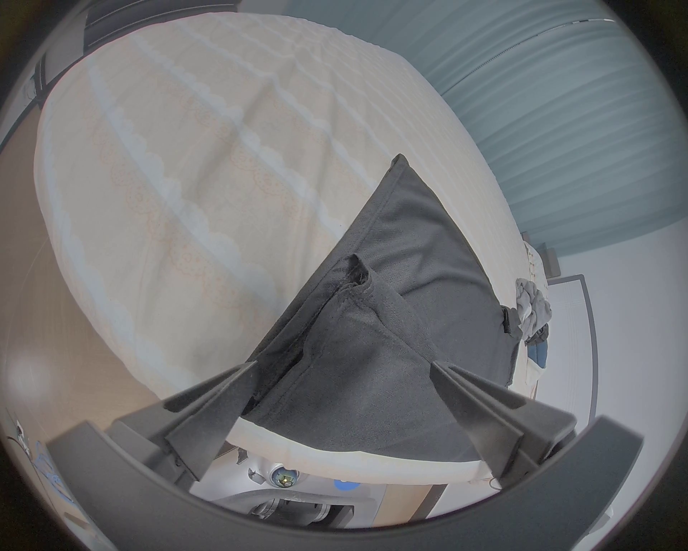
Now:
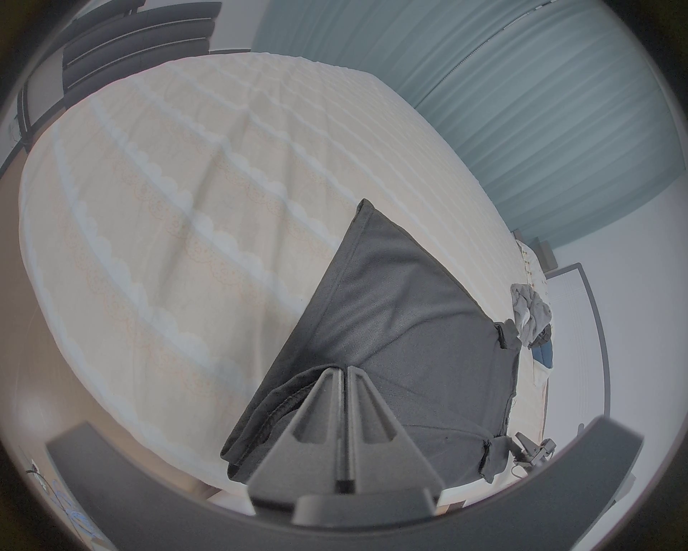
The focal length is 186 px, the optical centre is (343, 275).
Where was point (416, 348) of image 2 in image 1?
[438, 302]
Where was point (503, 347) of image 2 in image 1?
[507, 331]
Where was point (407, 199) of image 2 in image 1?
[434, 169]
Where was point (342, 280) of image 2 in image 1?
[379, 217]
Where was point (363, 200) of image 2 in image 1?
[399, 155]
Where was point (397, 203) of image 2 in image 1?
[425, 169]
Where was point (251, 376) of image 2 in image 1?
[283, 291]
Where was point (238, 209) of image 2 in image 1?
[286, 133]
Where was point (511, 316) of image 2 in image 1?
[514, 307]
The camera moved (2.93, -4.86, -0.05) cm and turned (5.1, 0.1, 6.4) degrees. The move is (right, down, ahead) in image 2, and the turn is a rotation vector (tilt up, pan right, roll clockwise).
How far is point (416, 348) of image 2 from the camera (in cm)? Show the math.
Match in image 1: (438, 302)
Lens distortion: too large to triangulate
Depth ≈ 19.7 cm
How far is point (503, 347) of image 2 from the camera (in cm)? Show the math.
Match in image 1: (507, 331)
Lens distortion: too large to triangulate
Depth ≈ 32.7 cm
